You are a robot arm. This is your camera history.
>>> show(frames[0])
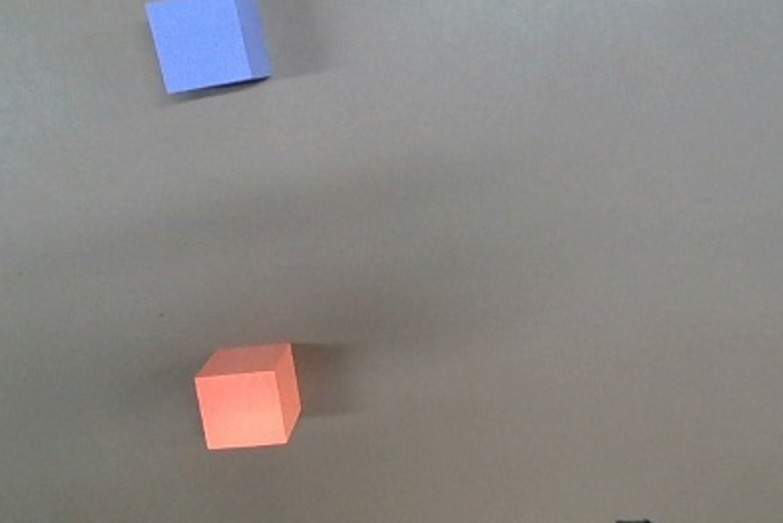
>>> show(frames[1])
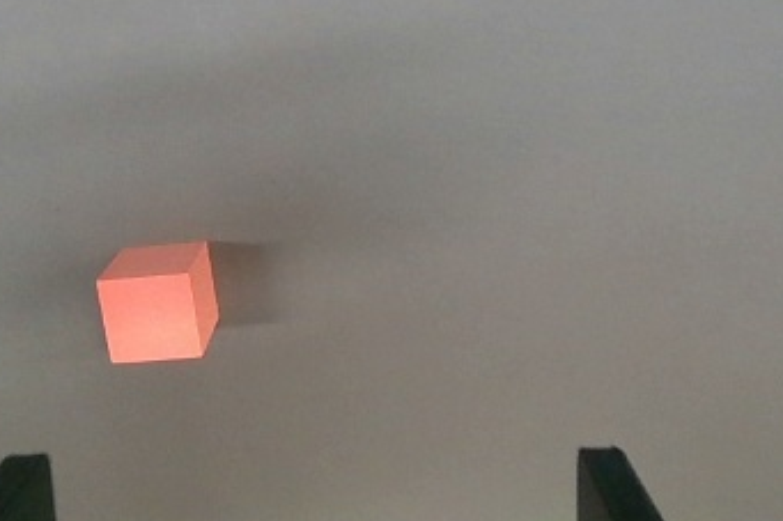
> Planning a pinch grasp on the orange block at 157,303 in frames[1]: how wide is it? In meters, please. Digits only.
0.079
